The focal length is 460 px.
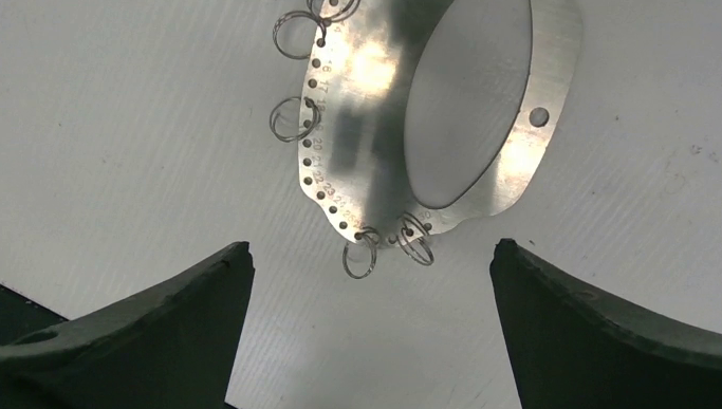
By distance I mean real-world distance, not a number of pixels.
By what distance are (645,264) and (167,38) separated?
26.7cm

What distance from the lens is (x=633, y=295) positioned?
236 millimetres

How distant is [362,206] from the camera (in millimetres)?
239

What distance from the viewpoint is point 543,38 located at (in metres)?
0.204

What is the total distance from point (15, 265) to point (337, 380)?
0.666 ft

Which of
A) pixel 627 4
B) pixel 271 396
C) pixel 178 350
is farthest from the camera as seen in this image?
pixel 271 396

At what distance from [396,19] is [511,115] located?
71 millimetres

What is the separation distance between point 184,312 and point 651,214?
0.222 m

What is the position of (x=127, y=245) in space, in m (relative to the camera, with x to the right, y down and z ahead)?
(-0.132, 0.023, 0.262)

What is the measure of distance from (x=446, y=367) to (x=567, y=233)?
4.03 inches

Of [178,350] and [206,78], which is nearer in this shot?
[178,350]

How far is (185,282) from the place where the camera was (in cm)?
10.8

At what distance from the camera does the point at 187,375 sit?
101 millimetres

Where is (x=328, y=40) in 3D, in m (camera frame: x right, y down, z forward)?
(-0.016, -0.078, 0.216)

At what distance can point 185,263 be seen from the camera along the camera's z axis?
261 millimetres

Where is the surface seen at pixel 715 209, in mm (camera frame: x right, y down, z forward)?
(175, 3, 218)

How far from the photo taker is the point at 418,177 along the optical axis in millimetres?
231

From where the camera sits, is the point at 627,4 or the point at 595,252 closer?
the point at 627,4

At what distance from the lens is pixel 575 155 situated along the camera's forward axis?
0.717ft

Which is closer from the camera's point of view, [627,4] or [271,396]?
[627,4]

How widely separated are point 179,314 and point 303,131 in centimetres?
14.6

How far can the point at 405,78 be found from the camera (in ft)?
0.713

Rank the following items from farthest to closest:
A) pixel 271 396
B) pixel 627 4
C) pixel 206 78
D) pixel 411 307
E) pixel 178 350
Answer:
1. pixel 271 396
2. pixel 411 307
3. pixel 206 78
4. pixel 627 4
5. pixel 178 350
